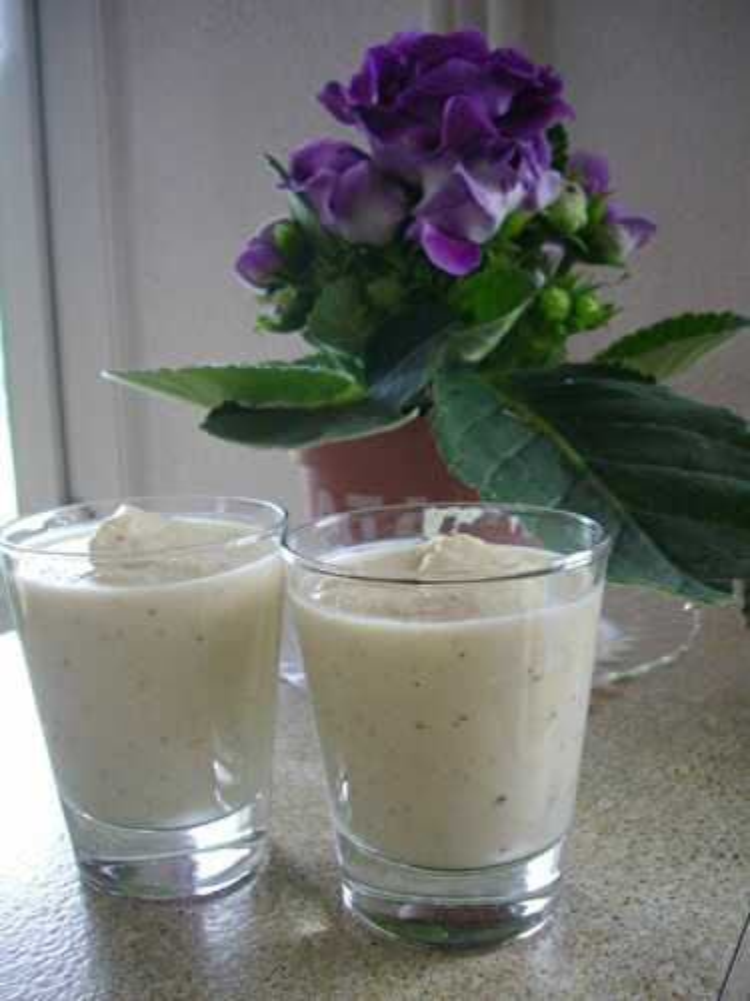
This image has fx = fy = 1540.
Tell me the distance between the camera and the glass rim at column 463, row 577. Use a full sentence.
Answer:
Looking through the camera, the glass rim at column 463, row 577 is about 0.371 meters away.
Which one's nearer, the glass of mousse at column 449, row 705 or the green leaf at column 255, row 383? Use a full sentence.
Answer:
Depth-wise, of the glass of mousse at column 449, row 705 and the green leaf at column 255, row 383, the nearer is the glass of mousse.
Relative to the camera, is the glass base at column 449, row 897 farther off than the terracotta pot?
Answer:
no
